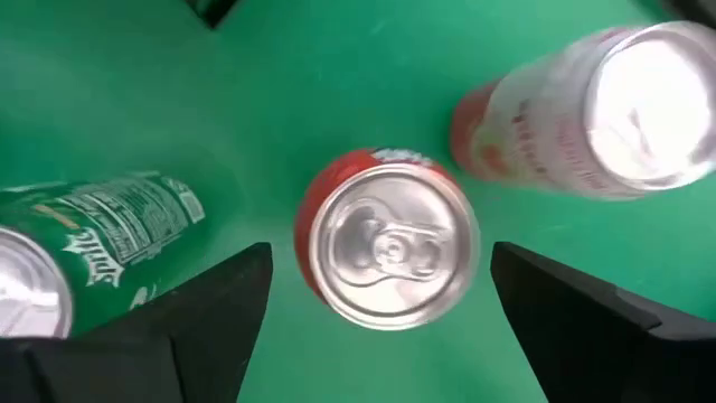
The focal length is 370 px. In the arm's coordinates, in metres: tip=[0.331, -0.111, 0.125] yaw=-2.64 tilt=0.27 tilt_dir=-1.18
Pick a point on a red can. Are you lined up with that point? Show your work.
Red can: at (386, 239)
Where the gripper would land: (389, 256)
Error right in the image ≈ -0.002 m
Error up in the image ≈ 0.005 m
Image right, in the arm's axes = (cos(yaw), sin(yaw)) = (cos(-2.64), sin(-2.64)) = (-0.877, -0.481)
Image up, in the arm's axes = (-sin(yaw), cos(yaw)) = (0.481, -0.877)
Move = error right × image right + error up × image up = -0.002 × (-0.877, -0.481) + 0.005 × (0.481, -0.877) = (0.004, -0.003) m
New position = tip + move = (0.331, -0.111) + (0.004, -0.003) = (0.335, -0.114) m
Distance to move = √(0.004² + (-0.003)²) = 0.005 m
Lined up (within 0.02 m)? 0.005 < 0.02, so yes
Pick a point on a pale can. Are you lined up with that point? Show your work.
Pale can: at (593, 118)
Where the gripper would land: (389, 256)
Error right in the image ≈ 0.067 m
Error up in the image ≈ 0.044 m
Image right, in the arm's axes = (cos(yaw), sin(yaw)) = (cos(-2.64), sin(-2.64)) = (-0.877, -0.481)
Image up, in the arm's axes = (-sin(yaw), cos(yaw)) = (0.481, -0.877)
Move = error right × image right + error up × image up = 0.067 × (-0.877, -0.481) + 0.044 × (0.481, -0.877) = (-0.038, -0.071) m
New position = tip + move = (0.331, -0.111) + (-0.038, -0.071) = (0.293, -0.182) m
Distance to move = √((-0.038)² + (-0.071)²) = 0.081 m
Lined up (within 0.02 m)? 0.081 ≥ 0.02, so no
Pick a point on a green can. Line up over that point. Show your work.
Green can: at (94, 235)
Where the gripper would land: (389, 256)
Error right in the image ≈ -0.096 m
Error up in the image ≈ 0.005 m
Image right, in the arm's axes = (cos(yaw), sin(yaw)) = (cos(-2.64), sin(-2.64)) = (-0.877, -0.481)
Image up, in the arm's axes = (-sin(yaw), cos(yaw)) = (0.481, -0.877)
Move = error right × image right + error up × image up = -0.096 × (-0.877, -0.481) + 0.005 × (0.481, -0.877) = (0.087, 0.042) m
New position = tip + move = (0.331, -0.111) + (0.087, 0.042) = (0.418, -0.069) m
Distance to move = √(0.087² + 0.042²) = 0.097 m
Lined up to begin with (within 0.02 m)? 0.097 ≥ 0.02, so no
